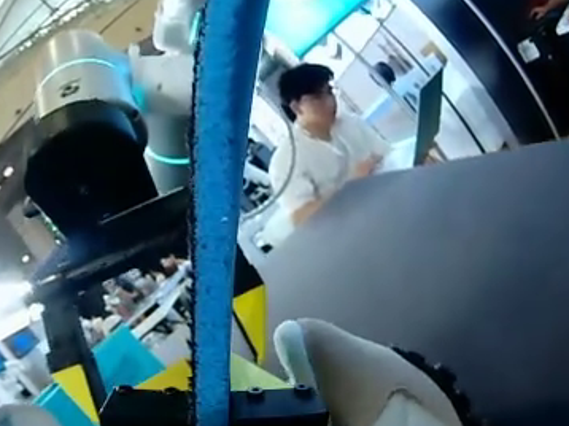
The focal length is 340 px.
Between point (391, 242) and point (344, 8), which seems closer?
point (391, 242)

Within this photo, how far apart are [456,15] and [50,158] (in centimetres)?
188.0

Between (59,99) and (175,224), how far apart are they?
14.3 cm

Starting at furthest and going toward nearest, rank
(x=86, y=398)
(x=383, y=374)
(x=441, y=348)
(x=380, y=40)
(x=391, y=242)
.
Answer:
(x=380, y=40) > (x=391, y=242) > (x=441, y=348) > (x=86, y=398) > (x=383, y=374)

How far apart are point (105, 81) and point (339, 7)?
1.26 metres

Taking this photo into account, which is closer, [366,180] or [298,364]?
[298,364]

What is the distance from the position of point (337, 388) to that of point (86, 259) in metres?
0.16

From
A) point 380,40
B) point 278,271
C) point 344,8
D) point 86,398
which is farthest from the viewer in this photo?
point 380,40

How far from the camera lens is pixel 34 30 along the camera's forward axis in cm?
438.0

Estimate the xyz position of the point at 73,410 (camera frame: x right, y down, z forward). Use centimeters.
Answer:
(-27.5, 27.6, 33.4)

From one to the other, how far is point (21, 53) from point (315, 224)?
672.8cm

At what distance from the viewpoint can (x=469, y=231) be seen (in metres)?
0.29

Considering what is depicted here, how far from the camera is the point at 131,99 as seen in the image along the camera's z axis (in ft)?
0.79

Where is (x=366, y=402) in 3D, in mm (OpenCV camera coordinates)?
(26, 53, 83)

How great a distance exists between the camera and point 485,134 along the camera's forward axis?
5.433 feet

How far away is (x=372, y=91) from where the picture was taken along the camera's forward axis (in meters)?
3.87

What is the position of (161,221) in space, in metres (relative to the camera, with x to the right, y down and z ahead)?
(-0.071, 0.005, 0.187)

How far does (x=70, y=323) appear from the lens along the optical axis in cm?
15.4

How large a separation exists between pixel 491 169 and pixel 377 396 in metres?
0.36

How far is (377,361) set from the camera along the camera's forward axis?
0.308 feet

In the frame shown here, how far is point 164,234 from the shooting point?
7.33 inches

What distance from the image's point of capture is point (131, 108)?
9.10 inches

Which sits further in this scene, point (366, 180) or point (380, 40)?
point (380, 40)
